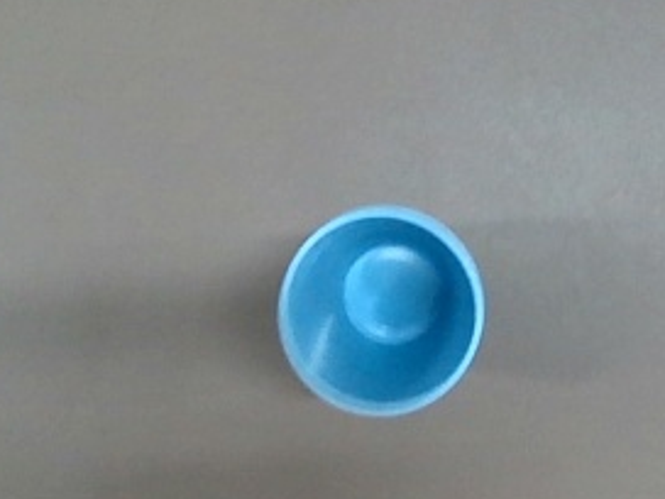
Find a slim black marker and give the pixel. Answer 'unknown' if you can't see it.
unknown
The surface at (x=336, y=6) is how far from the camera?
46.5 centimetres.
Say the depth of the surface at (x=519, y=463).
45.7 centimetres.
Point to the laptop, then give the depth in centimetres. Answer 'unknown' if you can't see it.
unknown
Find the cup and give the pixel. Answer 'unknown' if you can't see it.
(x=380, y=314)
